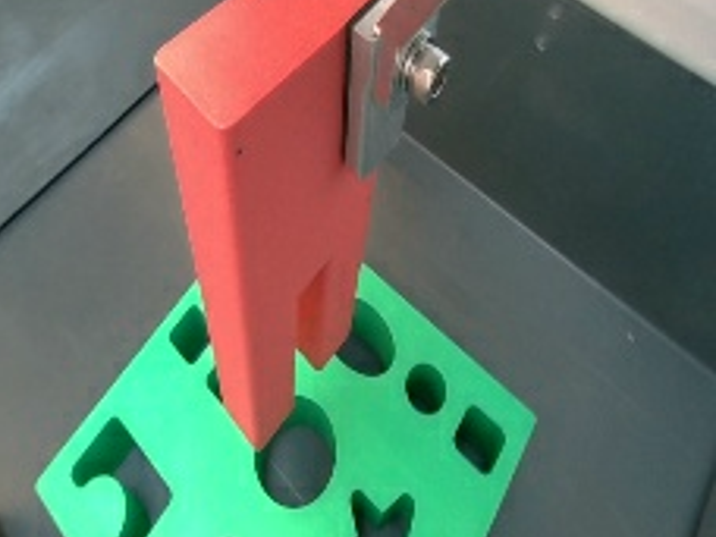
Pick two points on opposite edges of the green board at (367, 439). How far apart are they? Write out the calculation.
True size ≈ 29.4 cm
Opposite edges: (73, 439), (529, 439)
Apparent size = 529 − 73 = 456 px
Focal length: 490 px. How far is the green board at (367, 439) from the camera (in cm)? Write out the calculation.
Distance from the camera = focal length × true size ÷ apparent size = 490 × 29.4 ÷ 456 = 31.6 cm
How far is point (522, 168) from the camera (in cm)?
41.4
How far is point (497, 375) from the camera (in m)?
0.376
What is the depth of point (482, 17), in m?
0.389
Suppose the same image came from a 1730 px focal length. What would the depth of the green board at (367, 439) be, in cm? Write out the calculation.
Distance from the camera = focal length × true size ÷ apparent size = 1730 × 29.4 ÷ 456 = 111.5 cm
